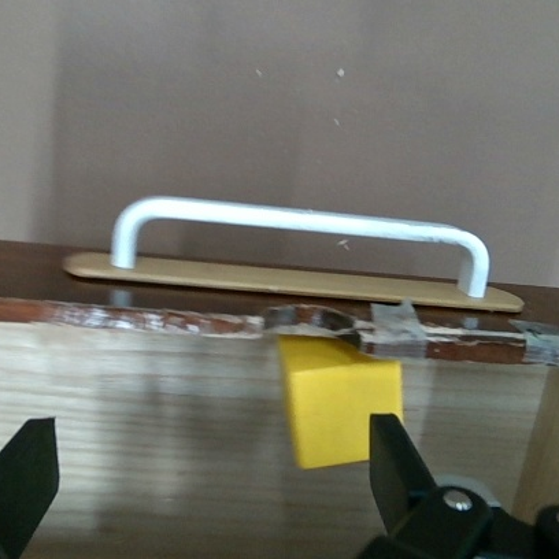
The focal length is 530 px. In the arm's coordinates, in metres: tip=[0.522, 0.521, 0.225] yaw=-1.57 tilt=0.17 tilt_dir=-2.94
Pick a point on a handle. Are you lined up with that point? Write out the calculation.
Handle: at (299, 219)
Going straight down, the gripper lands at: (220, 228)
Error right in the image ≈ 0.036 m
Error up in the image ≈ 0.044 m
Image right, in the arm's axes = (cos(yaw), sin(yaw)) = (cos(-1.57), sin(-1.57)) = (0.001, -1.000)
Image up, in the arm's axes = (-sin(yaw), cos(yaw)) = (1.000, 0.001)
Move = error right * image right + error up * image up = 0.036 * (0.001, -1.000) + 0.044 * (1.000, 0.001) = (0.044, -0.036) m
Goal = tip + move = (0.522, 0.521) + (0.044, -0.036) = (0.566, 0.485) m
Distance to move = sqrt(0.044^2 + (-0.036)^2) = 0.057 m
Lined up (within 0.02 m)? 0.057 >= 0.02, so no
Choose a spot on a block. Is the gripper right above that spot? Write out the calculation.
Block: at (340, 398)
Going straight down, the gripper lands at: (220, 228)
Error right in the image ≈ 0.051 m
Error up in the image ≈ -0.027 m
Image right, in the arm's axes = (cos(yaw), sin(yaw)) = (cos(-1.57), sin(-1.57)) = (0.001, -1.000)
Image up, in the arm's axes = (-sin(yaw), cos(yaw)) = (1.000, 0.001)
Move = error right * image right + error up * image up = 0.051 * (0.001, -1.000) + (-0.027) * (1.000, 0.001) = (-0.027, -0.051) m
Goal = tip + move = (0.522, 0.521) + (-0.027, -0.051) = (0.495, 0.470) m
Distance to move = sqrt((-0.027)^2 + (-0.051)^2) = 0.058 m
Lined up (within 0.02 m)? 0.058 >= 0.02, so no
